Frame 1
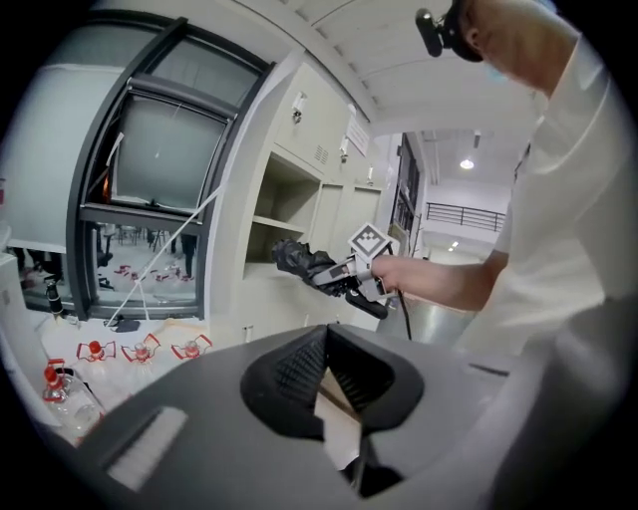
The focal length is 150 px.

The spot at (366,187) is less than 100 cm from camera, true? Yes.
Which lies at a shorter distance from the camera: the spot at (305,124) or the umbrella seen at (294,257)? Looking at the spot at (305,124) and the umbrella seen at (294,257), what sits nearer the lens is the umbrella seen at (294,257).
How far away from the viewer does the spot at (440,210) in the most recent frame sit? Along the camera's viewing axis, the spot at (440,210) in the most recent frame is 534.4 cm out.
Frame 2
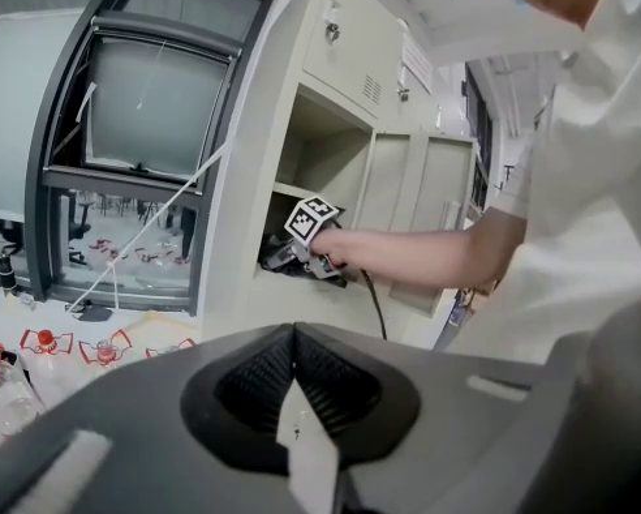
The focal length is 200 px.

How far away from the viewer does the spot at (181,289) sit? Along the camera's viewing axis, the spot at (181,289) is 99.9 cm out.
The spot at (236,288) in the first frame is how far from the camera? Judging by eye, the spot at (236,288) in the first frame is 42.4 cm from the camera.
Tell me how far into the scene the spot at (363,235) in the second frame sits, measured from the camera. In camera coordinates, the spot at (363,235) in the second frame has a depth of 37.1 cm.
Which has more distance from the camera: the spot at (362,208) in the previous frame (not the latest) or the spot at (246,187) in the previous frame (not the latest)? Of the spot at (246,187) in the previous frame (not the latest) and the spot at (362,208) in the previous frame (not the latest), the one farther from the camera is the spot at (362,208) in the previous frame (not the latest).
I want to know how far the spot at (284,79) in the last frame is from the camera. The spot at (284,79) in the last frame is at a depth of 28.7 cm.
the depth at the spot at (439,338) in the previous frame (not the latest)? The spot at (439,338) in the previous frame (not the latest) lies at roughly 265.6 cm from the camera.
